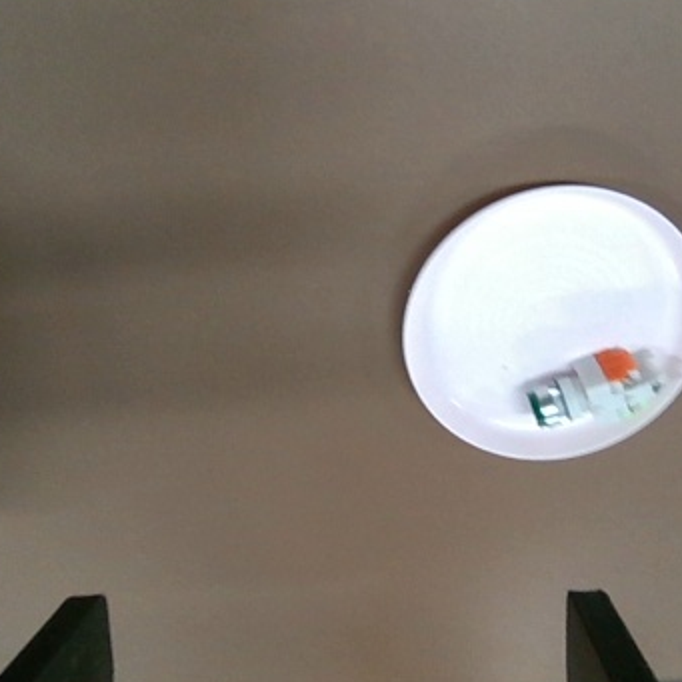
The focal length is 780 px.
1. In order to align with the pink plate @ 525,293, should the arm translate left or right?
Right.
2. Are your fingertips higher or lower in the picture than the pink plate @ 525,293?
Lower.
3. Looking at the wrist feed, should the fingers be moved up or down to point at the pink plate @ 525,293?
Up.
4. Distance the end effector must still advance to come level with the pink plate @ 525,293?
31.3 cm.
